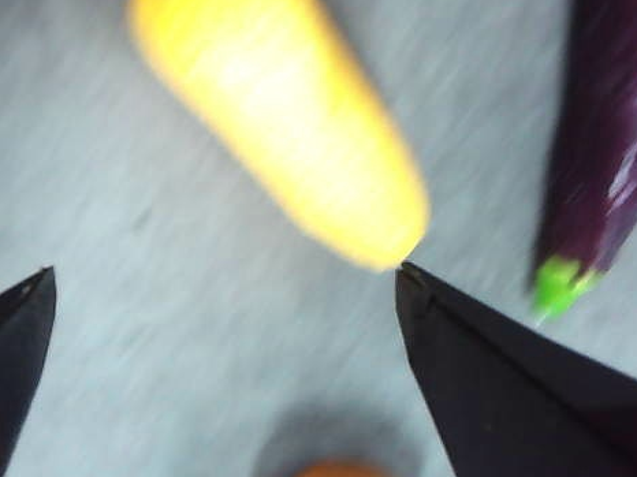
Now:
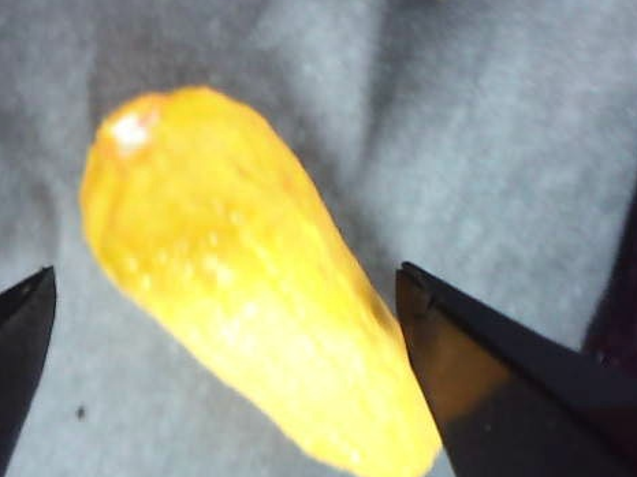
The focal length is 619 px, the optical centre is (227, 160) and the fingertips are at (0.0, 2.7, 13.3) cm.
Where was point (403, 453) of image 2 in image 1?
[393, 218]
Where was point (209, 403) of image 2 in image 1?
[241, 218]
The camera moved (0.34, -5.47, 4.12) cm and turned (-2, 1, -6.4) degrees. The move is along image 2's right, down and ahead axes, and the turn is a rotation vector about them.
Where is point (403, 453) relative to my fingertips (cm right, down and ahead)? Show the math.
Match in image 1: (393, 218)
Lens distortion: small
Corrected for the turn = (393, 218) rotated by (2, -1, 6.4) degrees = (375, 213)
Shift in y = 213 - 453 = -240 px
Pixels from centre = 213 - 160 = 53 px
Depth = (focal length * move down - pixels from centre * move ahead) / shift = (619 * (-5.47) - 53 * 4.12) / (-240) = (-3385.93 - 218.36) / (-240) = -3604.29 / (-240) = 15.0 cm
Right of the camera = (x - centre x) * depth / focal length = (403 - 227) * 15.0 / 619 = 4.3 cm
Down from the camera = (y - centre y) * depth / focal length = (453 - 160) * 15.0 / 619 = 7.1 cm
Offset = (right, down, depth) - fingertips = (4.3, 7.1, 15.0) - (0.0, 2.7, 13.3) = (4.3, 4.4, 1.7) cm
Between the fingers? no
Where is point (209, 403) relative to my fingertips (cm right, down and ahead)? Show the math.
Match in image 1: (241, 218)
Lens distortion: small
Corrected for the turn = (241, 218) rotated by (2, -1, 6.4) degrees = (225, 197)
Shift in y = 197 - 403 = -206 px
Pixels from centre = 197 - 160 = 37 px
Depth = (focal length * move down - pixels from centre * move ahead) / shift = (619 * (-5.47) - 37 * 4.12) / (-206) = (-3385.93 - 152.44) / (-206) = -3538.37 / (-206) = 17.2 cm
Right of the camera = (x - centre x) * depth / focal length = (209 - 227) * 17.2 / 619 = -0.5 cm
Down from the camera = (y - centre y) * depth / focal length = (403 - 160) * 17.2 / 619 = 6.8 cm
Offset = (right, down, depth) - fingertips = (-0.5, 6.8, 17.2) - (0.0, 2.7, 13.3) = (-0.5, 4.1, 3.9) cm
Between the fingers? no
